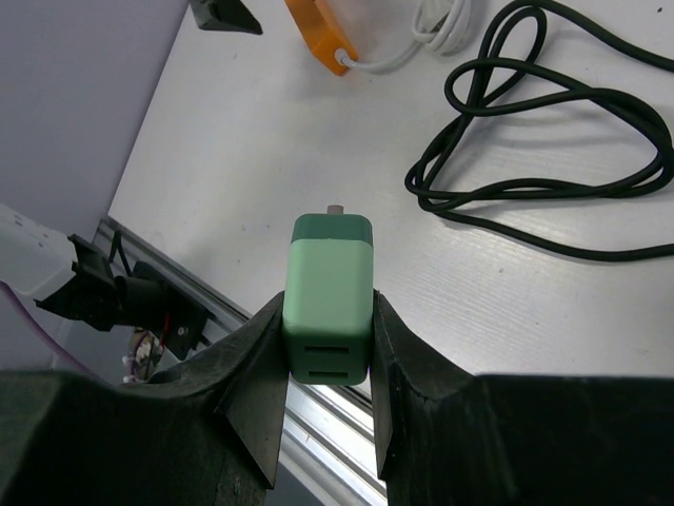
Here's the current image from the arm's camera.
which way does the orange block at (323, 36) move in the image to get to the green charger block at (331, 264), up or down?
Answer: down
Is the green charger block at (331, 264) broader than 0.01 m? Yes or no?
Answer: Yes.
Using the green charger block at (331, 264) as the baseline, is the orange block at (323, 36) farther from the camera or closer to it?
Answer: farther
